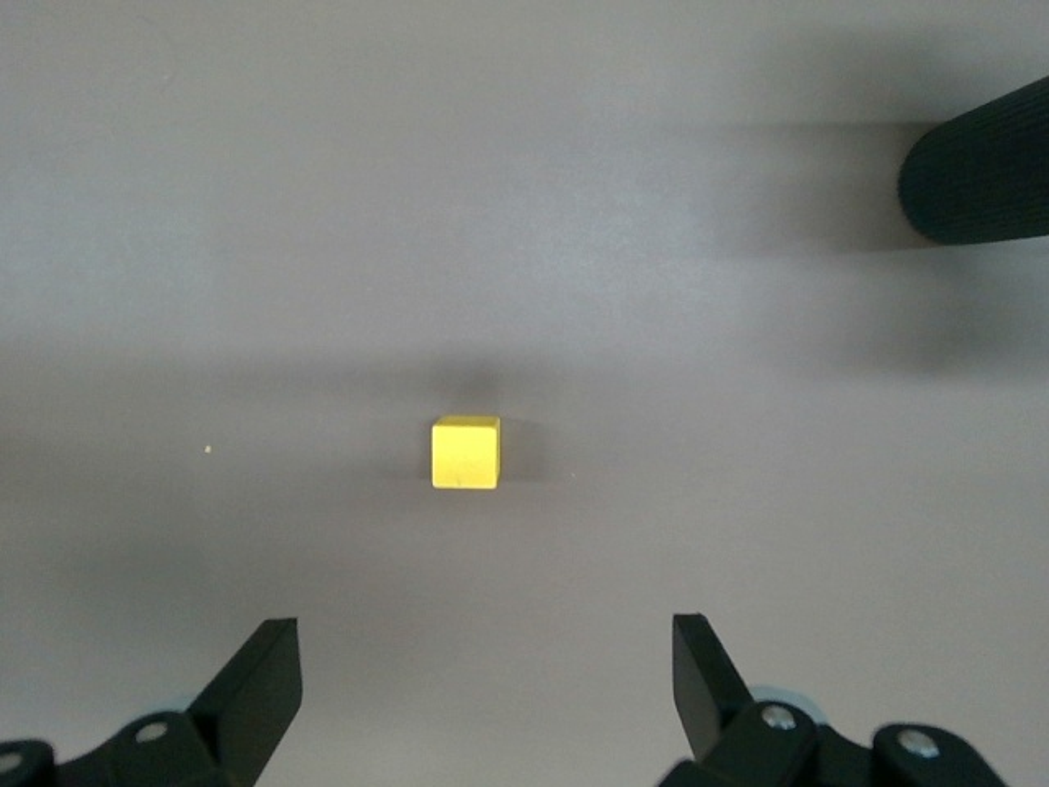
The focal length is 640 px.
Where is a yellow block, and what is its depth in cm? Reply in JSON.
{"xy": [464, 438], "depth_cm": 48.7}
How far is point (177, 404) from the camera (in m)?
0.536
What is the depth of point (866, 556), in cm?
54.2
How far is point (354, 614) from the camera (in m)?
0.561
